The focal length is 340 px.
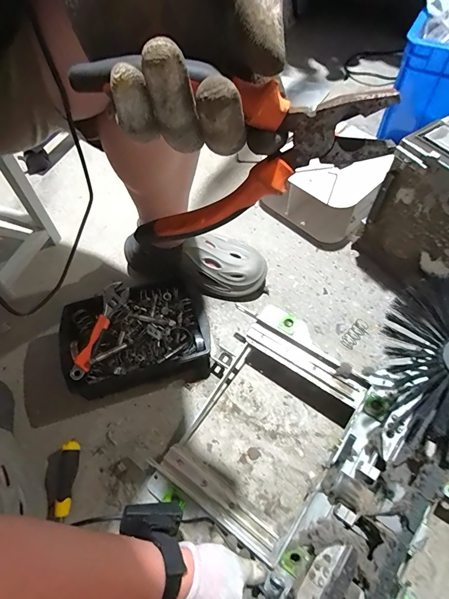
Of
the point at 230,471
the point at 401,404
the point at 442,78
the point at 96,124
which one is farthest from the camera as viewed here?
the point at 442,78

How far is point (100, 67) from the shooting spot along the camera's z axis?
0.521 feet

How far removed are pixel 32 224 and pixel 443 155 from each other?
2.660 feet

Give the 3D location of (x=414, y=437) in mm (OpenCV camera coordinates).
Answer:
(246, 178, 446)

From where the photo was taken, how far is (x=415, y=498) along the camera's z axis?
1.379 feet

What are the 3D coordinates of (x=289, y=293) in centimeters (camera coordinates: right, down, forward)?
(13.4, -1.2, 71.5)

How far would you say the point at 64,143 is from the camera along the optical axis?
37.41 inches

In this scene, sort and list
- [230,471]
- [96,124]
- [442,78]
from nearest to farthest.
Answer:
[96,124] → [230,471] → [442,78]

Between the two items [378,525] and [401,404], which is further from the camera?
[401,404]

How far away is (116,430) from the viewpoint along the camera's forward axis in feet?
1.944

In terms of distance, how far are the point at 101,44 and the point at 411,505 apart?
0.535m

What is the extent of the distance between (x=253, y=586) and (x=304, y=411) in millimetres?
257

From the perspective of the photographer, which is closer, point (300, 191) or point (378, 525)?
point (378, 525)

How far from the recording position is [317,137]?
16.2 centimetres

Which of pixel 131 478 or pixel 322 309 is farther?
pixel 322 309

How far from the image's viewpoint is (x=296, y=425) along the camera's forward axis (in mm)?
584

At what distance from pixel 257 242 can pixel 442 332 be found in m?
0.426

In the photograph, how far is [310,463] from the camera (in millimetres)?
552

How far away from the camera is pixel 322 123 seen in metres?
0.157

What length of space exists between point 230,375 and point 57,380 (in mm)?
326

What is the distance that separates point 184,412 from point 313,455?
0.226 metres

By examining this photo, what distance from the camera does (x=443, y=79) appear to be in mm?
647

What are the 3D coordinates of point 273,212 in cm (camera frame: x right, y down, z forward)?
(11.8, -21.1, 83.1)
